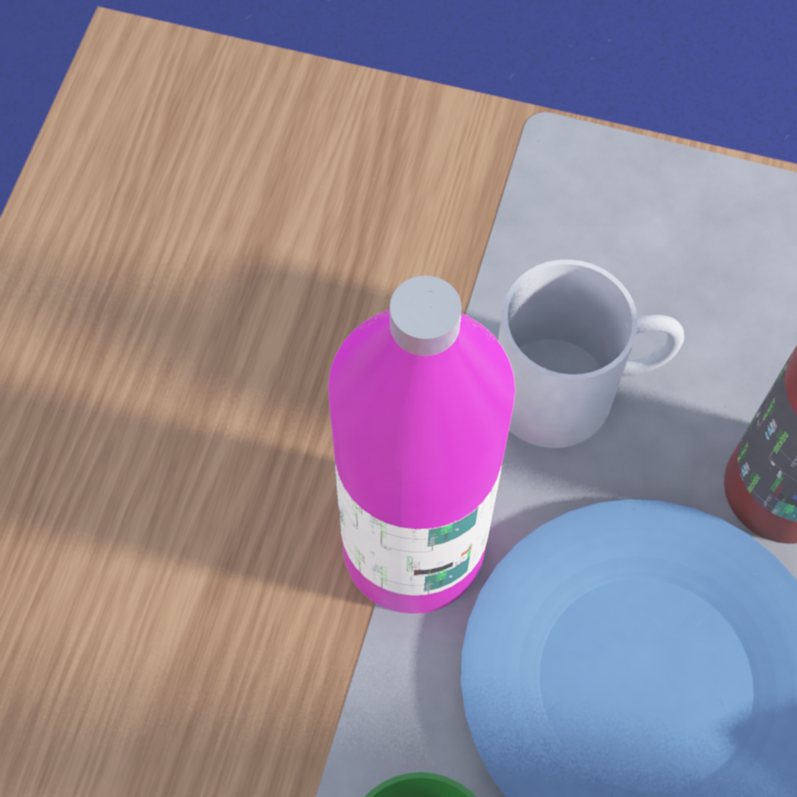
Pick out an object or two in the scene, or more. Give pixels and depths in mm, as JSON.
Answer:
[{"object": "mug", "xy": [573, 339], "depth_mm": 914}, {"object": "bottle", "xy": [418, 446], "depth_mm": 625}]

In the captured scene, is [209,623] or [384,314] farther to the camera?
[209,623]

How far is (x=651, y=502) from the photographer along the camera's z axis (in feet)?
2.82

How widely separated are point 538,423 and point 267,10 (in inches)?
52.87

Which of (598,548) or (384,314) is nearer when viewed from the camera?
(384,314)

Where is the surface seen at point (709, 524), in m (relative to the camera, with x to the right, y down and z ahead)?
(0.192, 0.078, 0.855)

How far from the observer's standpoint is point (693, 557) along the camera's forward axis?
2.792ft

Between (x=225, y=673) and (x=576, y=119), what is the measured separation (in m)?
0.47

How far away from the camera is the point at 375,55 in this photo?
2005mm

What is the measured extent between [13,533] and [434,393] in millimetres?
375

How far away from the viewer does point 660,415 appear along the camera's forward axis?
0.90m

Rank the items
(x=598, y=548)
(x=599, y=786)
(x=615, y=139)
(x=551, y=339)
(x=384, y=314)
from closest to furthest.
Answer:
1. (x=384, y=314)
2. (x=599, y=786)
3. (x=598, y=548)
4. (x=551, y=339)
5. (x=615, y=139)

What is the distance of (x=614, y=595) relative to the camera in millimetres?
847

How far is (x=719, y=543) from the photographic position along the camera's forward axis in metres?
0.85

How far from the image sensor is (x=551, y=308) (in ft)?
2.89

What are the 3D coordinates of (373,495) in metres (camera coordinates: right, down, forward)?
(-0.012, 0.047, 0.678)

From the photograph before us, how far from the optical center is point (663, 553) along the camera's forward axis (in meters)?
0.85

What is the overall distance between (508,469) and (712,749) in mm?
210
